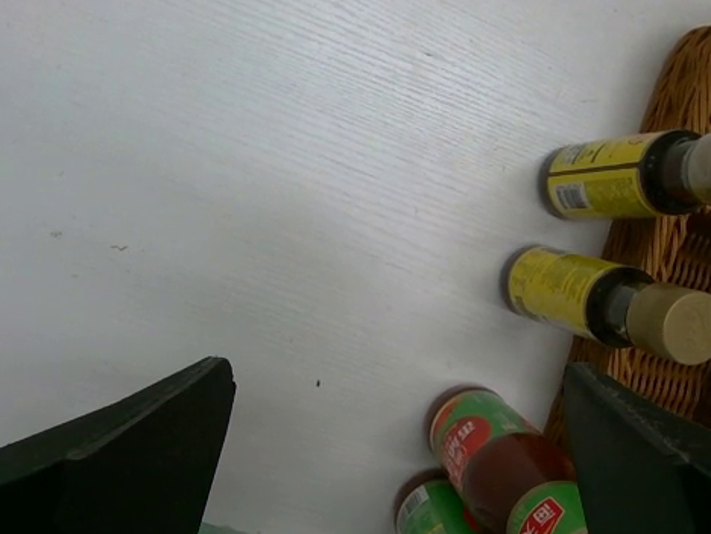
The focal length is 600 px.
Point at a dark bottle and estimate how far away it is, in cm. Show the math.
Pixel: (664, 172)
Edges: (663, 133), (672, 213)
Size in the image = √((672 − 663)² + (213 − 133)²) = 81 px
Real size ≈ 3.4 cm
Depth = focal length × real size ÷ size in the image = 600 × 3.4 ÷ 81 = 25.2 cm
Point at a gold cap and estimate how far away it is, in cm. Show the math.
Pixel: (675, 323)
Edges: (668, 358), (685, 287)
Size in the image = √((685 − 668)² + (358 − 287)²) = 73 px
Real size ≈ 2.6 cm
Depth = focal length × real size ÷ size in the image = 600 × 2.6 ÷ 73 = 21.4 cm
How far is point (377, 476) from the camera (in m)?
0.36
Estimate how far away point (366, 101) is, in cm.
32.5
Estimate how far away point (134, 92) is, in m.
0.30
